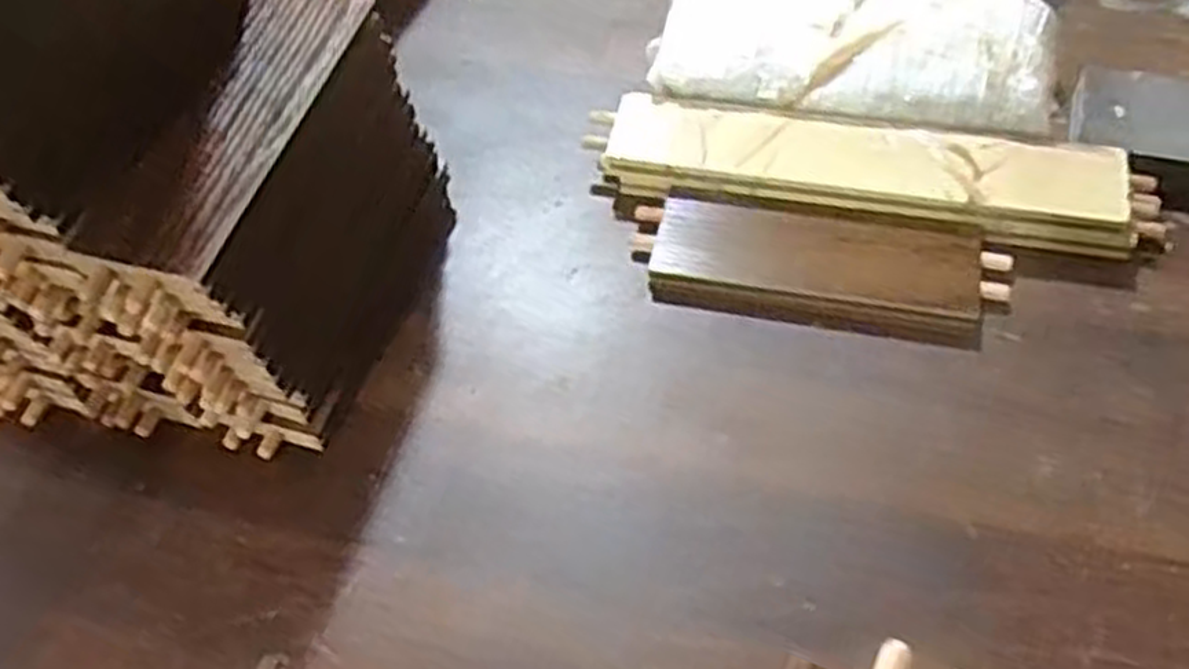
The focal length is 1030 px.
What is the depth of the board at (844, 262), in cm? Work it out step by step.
Edge pixels: (633, 245), (1010, 293)
True span ≈ 21.1 cm
Span in pixels = √((1010 − 633)² + (293 − 245)²) = 380 px
Distance from the camera = focal length × true span / span in pixels = 1030 × 21.1 / 380 = 57.2 cm
